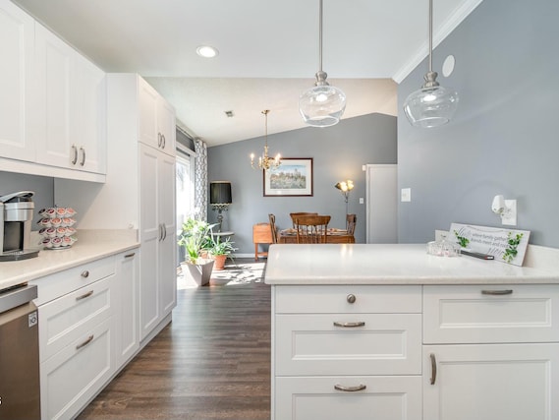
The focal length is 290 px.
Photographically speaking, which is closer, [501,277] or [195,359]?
[501,277]

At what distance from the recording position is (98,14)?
1.86 metres

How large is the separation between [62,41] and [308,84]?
9.22 ft

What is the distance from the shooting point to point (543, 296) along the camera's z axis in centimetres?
116

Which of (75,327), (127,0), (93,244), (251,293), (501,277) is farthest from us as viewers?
(251,293)

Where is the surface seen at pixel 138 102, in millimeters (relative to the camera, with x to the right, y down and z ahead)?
(-1052, -796, 2204)

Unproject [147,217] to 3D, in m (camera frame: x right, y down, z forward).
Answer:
(-1.04, 0.06, 2.34)

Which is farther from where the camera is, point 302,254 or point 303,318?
point 302,254

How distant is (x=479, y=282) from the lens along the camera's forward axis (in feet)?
3.76

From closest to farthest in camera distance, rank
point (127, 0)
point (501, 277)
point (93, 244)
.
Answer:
point (501, 277) < point (127, 0) < point (93, 244)

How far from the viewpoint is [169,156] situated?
2.78 meters

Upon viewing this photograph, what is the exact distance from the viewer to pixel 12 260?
1.48 metres

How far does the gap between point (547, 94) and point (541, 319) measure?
0.95 m

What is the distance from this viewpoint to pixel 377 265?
1.36 meters

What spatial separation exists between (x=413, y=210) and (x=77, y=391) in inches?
101

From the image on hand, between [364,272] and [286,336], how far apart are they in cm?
41

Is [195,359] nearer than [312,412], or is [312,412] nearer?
[312,412]

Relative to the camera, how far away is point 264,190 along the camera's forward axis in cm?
636

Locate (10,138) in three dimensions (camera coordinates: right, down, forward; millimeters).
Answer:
(-1291, -344, 1429)

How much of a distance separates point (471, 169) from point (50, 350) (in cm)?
238

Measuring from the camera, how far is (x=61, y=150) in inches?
69.9

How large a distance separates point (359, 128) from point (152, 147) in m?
4.94

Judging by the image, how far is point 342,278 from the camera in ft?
3.76
